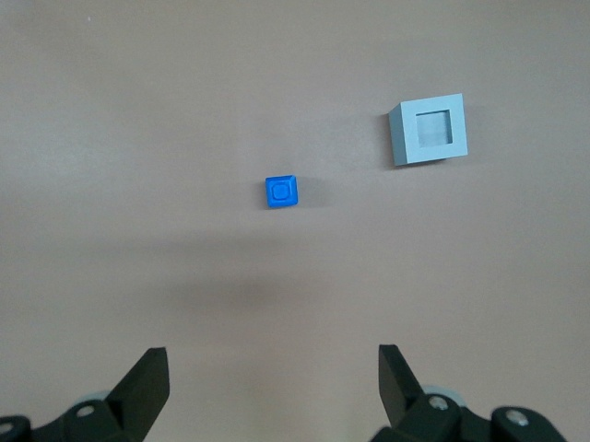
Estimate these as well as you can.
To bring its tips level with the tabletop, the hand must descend 18.5 in.
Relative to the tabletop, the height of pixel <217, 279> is 0.0 in.
